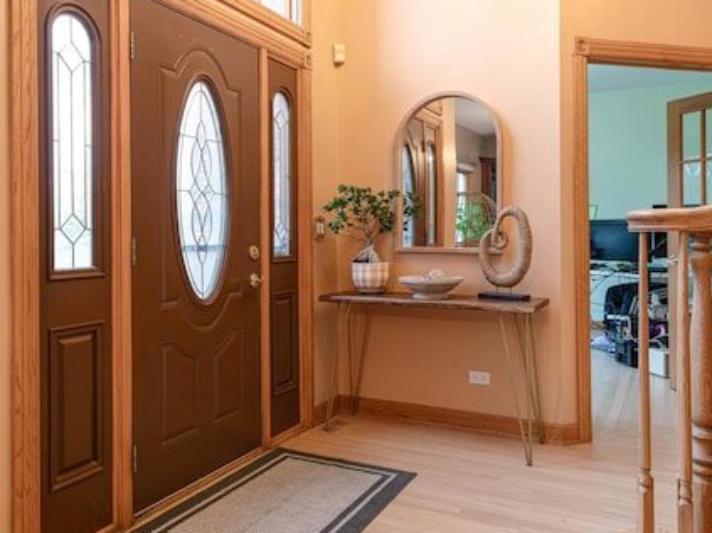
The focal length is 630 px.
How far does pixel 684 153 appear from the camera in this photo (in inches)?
184

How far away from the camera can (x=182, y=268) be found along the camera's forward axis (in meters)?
2.76

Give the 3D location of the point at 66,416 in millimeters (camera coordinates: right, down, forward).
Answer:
(-1017, 526, 2172)

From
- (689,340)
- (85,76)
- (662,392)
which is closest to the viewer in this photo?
(689,340)

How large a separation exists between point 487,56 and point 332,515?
2.61 m

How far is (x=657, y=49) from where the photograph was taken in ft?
12.1

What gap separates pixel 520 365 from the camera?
368 centimetres

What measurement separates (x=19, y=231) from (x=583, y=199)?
9.33ft

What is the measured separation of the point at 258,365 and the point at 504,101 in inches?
79.7

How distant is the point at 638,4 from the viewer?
365 centimetres

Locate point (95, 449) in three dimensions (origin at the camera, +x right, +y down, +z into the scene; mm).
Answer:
(-962, 676, 2294)

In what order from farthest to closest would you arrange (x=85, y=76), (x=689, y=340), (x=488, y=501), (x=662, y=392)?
(x=662, y=392), (x=488, y=501), (x=85, y=76), (x=689, y=340)

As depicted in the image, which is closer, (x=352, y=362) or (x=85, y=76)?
(x=85, y=76)

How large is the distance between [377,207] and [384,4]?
51.0 inches

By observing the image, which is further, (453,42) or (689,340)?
(453,42)

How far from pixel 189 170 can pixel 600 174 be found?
614cm

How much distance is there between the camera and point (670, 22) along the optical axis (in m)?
3.70

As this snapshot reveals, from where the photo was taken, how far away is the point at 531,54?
140 inches

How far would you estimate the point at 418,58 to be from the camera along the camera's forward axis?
151 inches

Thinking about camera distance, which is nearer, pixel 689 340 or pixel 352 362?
pixel 689 340

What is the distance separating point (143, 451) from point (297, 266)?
4.71 ft

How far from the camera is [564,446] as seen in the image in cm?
355

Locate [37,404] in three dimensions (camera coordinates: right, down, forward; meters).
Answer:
(-1.06, 0.46, 2.04)
